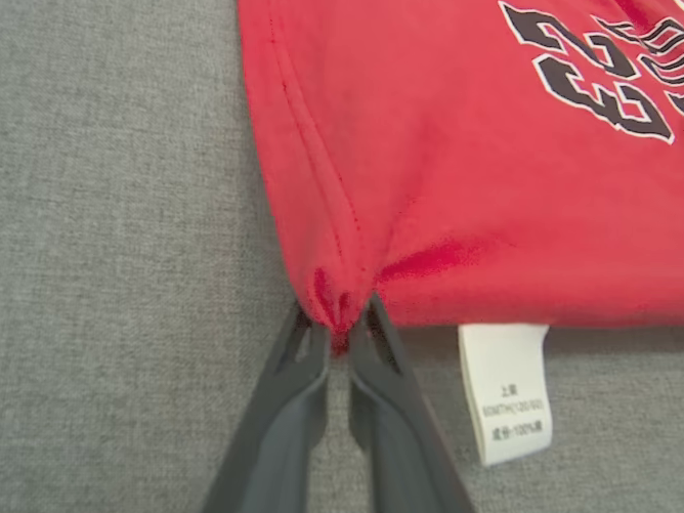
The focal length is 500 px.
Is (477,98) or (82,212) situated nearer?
(82,212)

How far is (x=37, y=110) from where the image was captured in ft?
0.44

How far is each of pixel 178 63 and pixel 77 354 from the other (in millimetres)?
101

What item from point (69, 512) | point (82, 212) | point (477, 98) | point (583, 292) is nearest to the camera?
point (69, 512)

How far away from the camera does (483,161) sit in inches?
7.17

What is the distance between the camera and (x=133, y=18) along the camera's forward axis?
0.17 m

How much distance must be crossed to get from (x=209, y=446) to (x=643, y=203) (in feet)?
0.61

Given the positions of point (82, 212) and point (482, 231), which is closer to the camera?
point (82, 212)

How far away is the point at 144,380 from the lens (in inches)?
4.37

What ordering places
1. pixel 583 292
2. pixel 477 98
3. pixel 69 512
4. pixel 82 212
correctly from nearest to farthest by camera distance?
1. pixel 69 512
2. pixel 82 212
3. pixel 583 292
4. pixel 477 98

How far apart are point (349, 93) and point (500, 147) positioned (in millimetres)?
62

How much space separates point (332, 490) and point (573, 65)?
0.24 meters

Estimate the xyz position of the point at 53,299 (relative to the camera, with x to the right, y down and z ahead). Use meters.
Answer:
(-0.067, 0.010, 0.112)

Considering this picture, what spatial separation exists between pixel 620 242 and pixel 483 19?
0.447ft

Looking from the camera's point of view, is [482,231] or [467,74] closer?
[482,231]

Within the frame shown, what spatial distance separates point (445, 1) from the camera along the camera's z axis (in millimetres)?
245

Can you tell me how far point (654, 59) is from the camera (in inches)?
11.99

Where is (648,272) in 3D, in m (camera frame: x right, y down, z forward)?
(0.100, 0.005, 0.166)

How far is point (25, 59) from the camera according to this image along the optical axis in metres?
0.14

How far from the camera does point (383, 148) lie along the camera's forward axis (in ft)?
0.52

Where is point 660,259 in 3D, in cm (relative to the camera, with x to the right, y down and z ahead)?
(10.9, 0.1, 17.4)

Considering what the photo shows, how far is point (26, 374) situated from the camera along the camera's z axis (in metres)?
0.10

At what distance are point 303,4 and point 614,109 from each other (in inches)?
6.18
